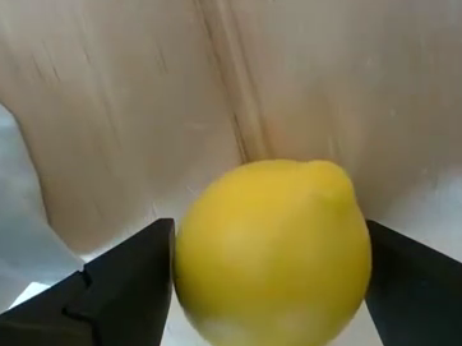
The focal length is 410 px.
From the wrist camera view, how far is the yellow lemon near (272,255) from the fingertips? 31 millimeters.
